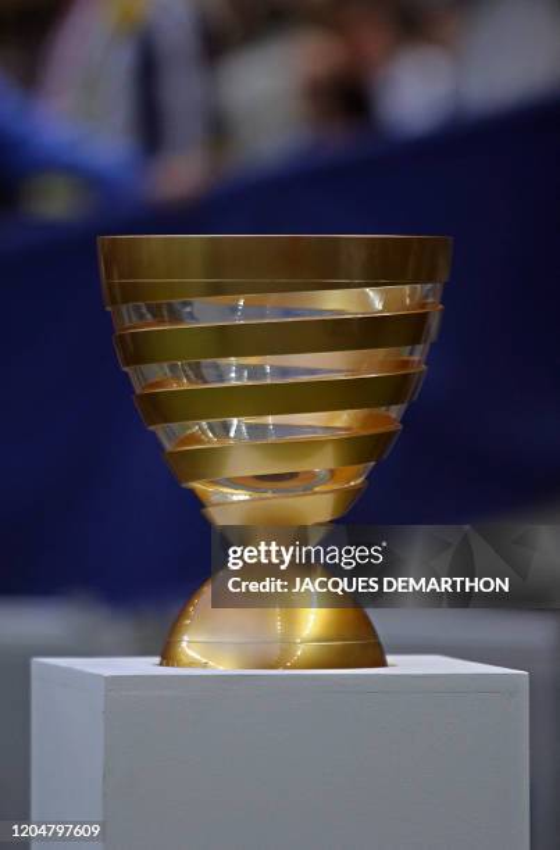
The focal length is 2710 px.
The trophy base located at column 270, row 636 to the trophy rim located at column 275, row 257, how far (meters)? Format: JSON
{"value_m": 0.44}
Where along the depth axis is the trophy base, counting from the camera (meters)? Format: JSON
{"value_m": 3.13}
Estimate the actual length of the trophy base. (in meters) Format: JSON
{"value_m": 0.25}
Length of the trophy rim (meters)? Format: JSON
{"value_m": 0.39}
